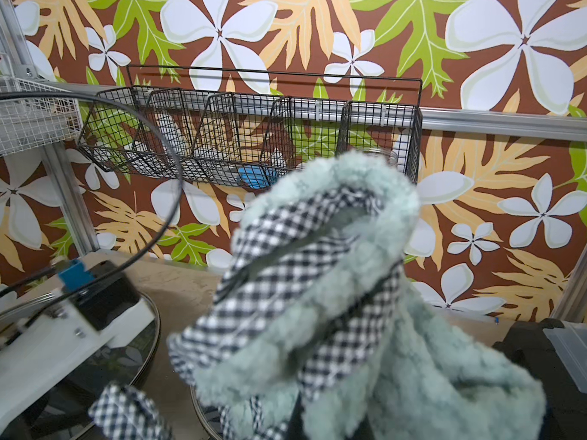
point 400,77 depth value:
17.8 in
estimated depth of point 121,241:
34.7 in
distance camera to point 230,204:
27.8 in
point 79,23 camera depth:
24.5 in
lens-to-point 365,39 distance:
18.4 in
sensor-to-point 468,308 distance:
24.9 in
